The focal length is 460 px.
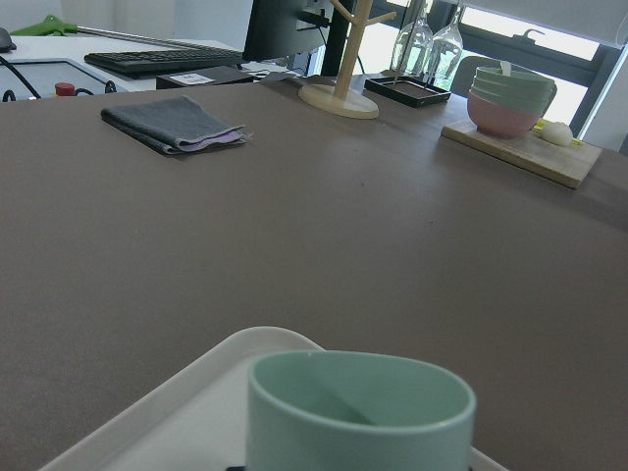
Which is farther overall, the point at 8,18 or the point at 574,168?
the point at 8,18

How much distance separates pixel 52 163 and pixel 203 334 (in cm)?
24.9

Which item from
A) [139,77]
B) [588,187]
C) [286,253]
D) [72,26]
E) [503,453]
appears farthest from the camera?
[72,26]

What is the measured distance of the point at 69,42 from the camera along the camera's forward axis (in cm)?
114.2

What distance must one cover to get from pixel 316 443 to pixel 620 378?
0.314 m

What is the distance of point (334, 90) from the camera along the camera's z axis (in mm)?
819

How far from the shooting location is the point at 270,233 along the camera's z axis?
0.396 metres

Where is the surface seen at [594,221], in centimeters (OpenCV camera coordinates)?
(37.5, -2.3, 61.1)

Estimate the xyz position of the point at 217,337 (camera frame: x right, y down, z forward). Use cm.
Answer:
(-5.9, 6.1, 28.0)

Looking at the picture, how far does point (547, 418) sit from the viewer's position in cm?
28.4

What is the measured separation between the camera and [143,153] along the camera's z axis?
47.2 cm

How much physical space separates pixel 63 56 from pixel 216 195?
85.2 centimetres

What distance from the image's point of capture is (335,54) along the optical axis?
3.334ft

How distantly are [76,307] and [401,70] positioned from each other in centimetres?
97.3

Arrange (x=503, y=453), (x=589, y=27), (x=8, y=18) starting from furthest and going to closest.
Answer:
(x=589, y=27), (x=8, y=18), (x=503, y=453)

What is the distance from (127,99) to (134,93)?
0.026 m

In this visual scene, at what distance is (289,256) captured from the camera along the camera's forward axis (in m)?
0.372

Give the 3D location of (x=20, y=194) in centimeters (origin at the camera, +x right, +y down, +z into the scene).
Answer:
(-23.2, -3.4, 35.8)

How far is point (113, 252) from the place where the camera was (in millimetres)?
325

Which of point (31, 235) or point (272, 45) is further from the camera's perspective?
point (272, 45)

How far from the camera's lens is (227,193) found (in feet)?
1.442

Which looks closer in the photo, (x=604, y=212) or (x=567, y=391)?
(x=567, y=391)

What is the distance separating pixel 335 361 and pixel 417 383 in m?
0.038
